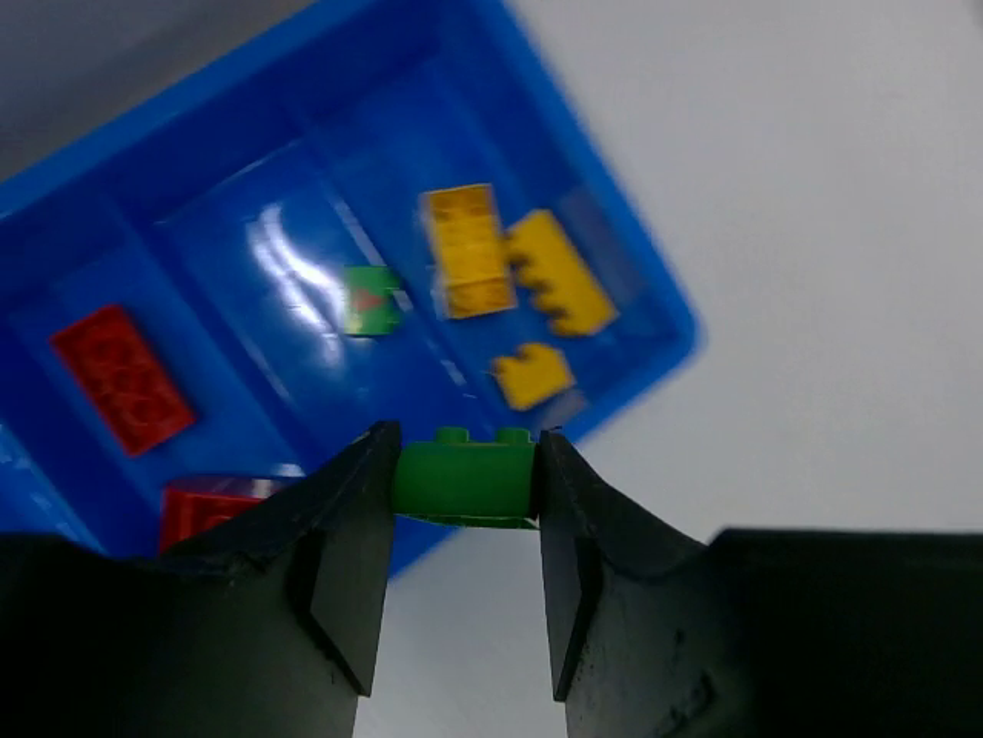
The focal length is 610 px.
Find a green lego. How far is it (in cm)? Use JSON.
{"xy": [370, 308], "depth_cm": 27.7}
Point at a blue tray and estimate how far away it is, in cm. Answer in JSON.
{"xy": [212, 211], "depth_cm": 29.1}
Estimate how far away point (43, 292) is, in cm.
27.5
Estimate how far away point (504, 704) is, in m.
0.331
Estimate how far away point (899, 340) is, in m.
0.367
